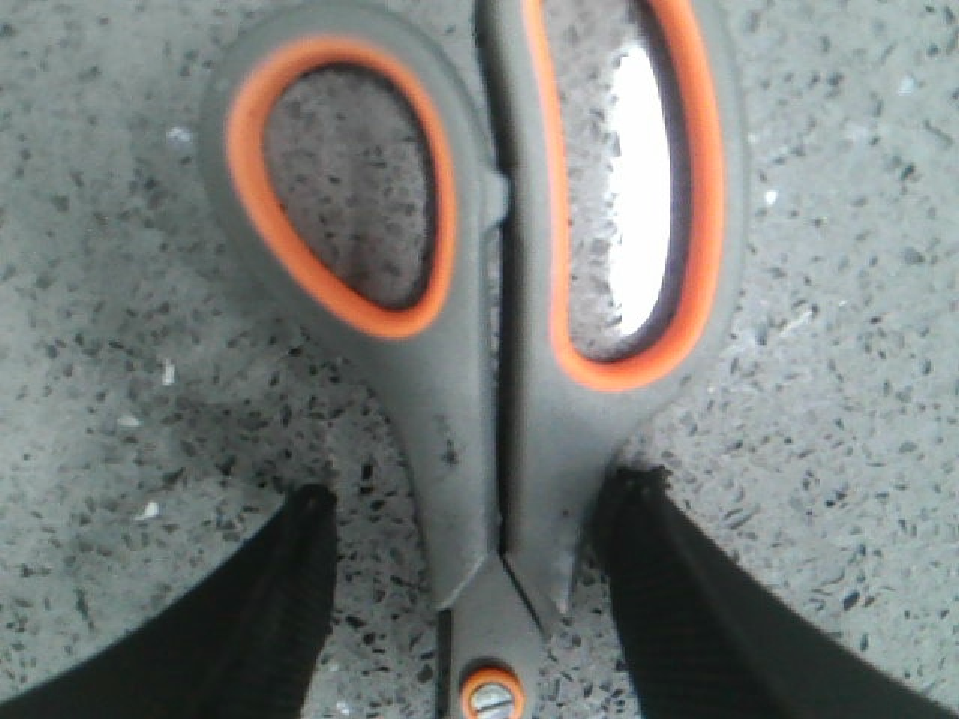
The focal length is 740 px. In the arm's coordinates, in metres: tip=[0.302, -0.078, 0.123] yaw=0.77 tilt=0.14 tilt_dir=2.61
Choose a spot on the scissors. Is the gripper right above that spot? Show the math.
Scissors: pixel (462, 360)
Where the gripper would land: (478, 537)
Offset right in the image ≈ -0.003 m
Offset up in the image ≈ 0.028 m
Image right, in the arm's axes = (cos(yaw), sin(yaw)) = (cos(0.77), sin(0.77)) = (0.718, 0.696)
Image up, in the arm's axes = (-sin(yaw), cos(yaw)) = (-0.696, 0.718)
Move = offset right × image right + offset up × image up = -0.003 × (0.718, 0.696) + 0.028 × (-0.696, 0.718) = (-0.022, 0.018) m
Target = tip + move = (0.302, -0.078) + (-0.022, 0.018) = (0.280, -0.060) m
Length of the move = √((-0.022)² + 0.018²) = 0.028 m
Lined up (within 0.02 m)? 0.028 ≥ 0.02, so no
